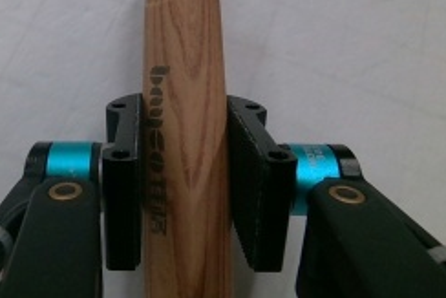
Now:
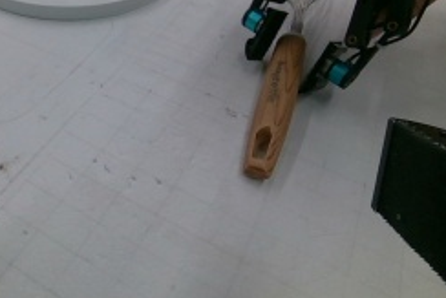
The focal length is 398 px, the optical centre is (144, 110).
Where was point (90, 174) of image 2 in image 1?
out of view
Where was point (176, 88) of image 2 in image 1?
out of view
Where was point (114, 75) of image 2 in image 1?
out of view
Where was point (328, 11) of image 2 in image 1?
out of view
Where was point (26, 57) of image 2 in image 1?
out of view
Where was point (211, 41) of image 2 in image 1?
out of view
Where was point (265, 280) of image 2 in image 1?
[298, 75]
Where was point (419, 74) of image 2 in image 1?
out of view
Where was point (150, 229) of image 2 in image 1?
[114, 24]
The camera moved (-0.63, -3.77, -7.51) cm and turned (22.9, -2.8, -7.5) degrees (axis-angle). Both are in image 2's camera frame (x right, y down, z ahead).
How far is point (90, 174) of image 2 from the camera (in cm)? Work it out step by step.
Match in image 1: out of view, so can't triangulate
Depth by eye ≈ 22.6 cm
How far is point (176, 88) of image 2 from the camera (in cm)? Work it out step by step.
Match in image 1: out of view, so can't triangulate
Depth by eye ≈ 27.9 cm
